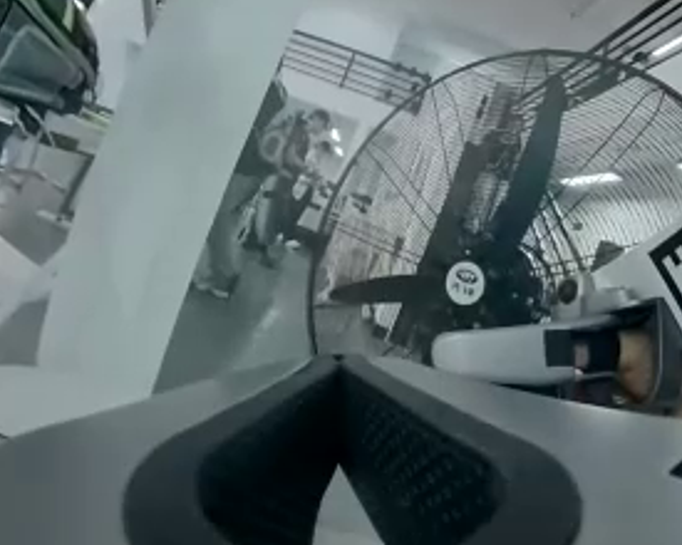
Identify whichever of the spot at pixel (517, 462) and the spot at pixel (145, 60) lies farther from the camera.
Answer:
the spot at pixel (145, 60)
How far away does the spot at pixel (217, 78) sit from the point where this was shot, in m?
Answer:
0.662 metres
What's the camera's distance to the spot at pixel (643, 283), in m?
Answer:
0.204 metres
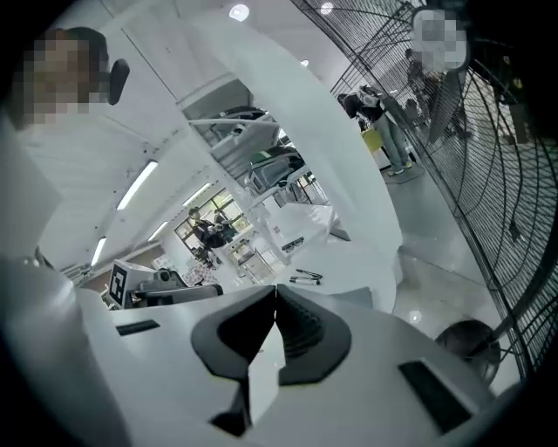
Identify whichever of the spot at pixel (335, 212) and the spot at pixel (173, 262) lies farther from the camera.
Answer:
the spot at pixel (173, 262)
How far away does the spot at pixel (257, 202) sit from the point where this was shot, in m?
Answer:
0.779 metres
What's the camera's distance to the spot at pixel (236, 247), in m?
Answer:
2.086 metres
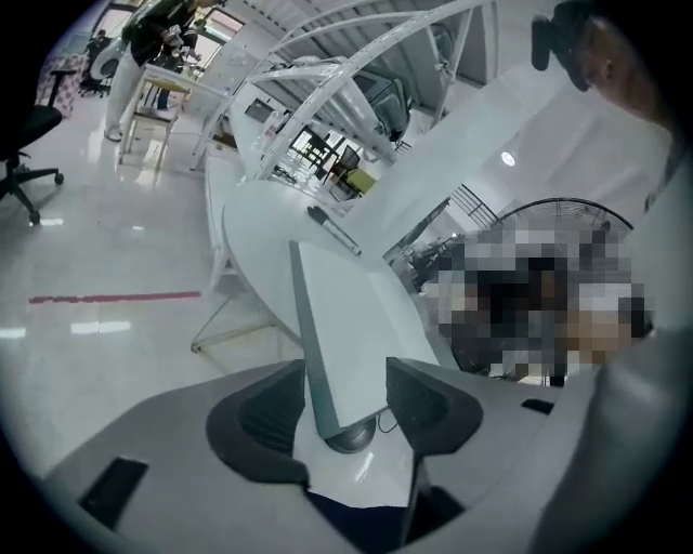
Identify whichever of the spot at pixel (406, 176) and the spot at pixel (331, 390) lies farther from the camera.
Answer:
the spot at pixel (406, 176)
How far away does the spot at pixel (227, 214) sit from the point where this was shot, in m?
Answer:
0.158 metres
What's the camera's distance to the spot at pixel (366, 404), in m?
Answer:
0.122 metres
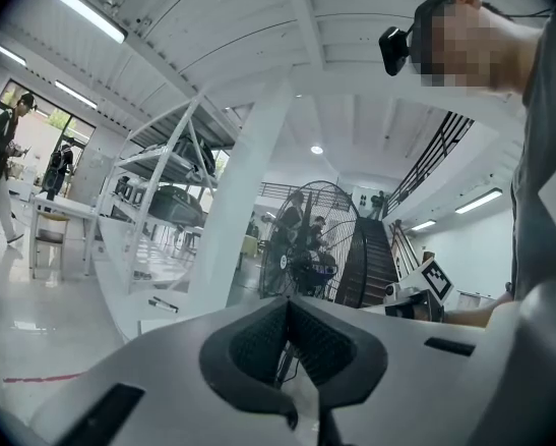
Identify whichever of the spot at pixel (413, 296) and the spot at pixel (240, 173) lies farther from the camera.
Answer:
the spot at pixel (240, 173)
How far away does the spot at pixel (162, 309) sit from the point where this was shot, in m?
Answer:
0.579 metres
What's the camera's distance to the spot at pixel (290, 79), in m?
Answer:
1.185 metres
